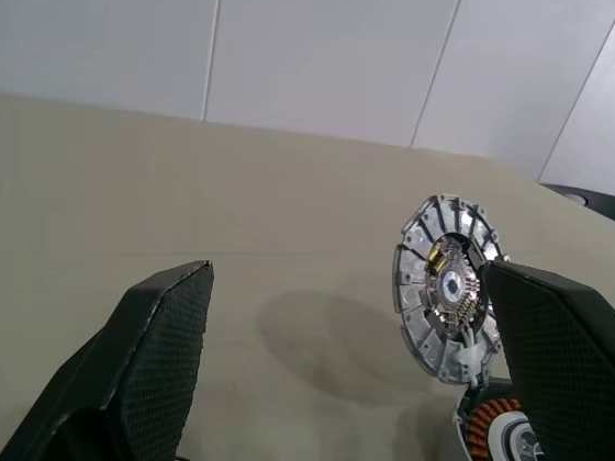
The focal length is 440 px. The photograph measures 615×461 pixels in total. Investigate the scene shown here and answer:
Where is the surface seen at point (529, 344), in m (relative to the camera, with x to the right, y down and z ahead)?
(0.044, 0.022, 0.082)

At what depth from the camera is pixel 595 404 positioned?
0.06 m

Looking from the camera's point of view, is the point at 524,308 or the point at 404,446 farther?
the point at 404,446

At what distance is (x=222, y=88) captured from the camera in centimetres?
63.1

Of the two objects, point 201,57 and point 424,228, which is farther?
point 201,57

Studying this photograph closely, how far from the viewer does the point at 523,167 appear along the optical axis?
928mm

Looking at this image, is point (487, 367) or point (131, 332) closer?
point (131, 332)

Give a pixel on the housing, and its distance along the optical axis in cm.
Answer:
(510,442), 18.5 cm

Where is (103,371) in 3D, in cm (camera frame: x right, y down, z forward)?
(-2.9, 2.0, 6.1)

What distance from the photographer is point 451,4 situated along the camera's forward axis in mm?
708

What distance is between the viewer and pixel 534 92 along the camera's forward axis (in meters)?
0.85

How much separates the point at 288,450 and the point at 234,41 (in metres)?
0.57

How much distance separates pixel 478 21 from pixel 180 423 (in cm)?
83.6

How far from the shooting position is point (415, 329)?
0.19 metres

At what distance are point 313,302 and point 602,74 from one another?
952 millimetres

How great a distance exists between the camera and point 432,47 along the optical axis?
73.0cm

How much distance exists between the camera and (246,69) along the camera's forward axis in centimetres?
63.1

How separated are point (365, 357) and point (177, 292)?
18.9 centimetres
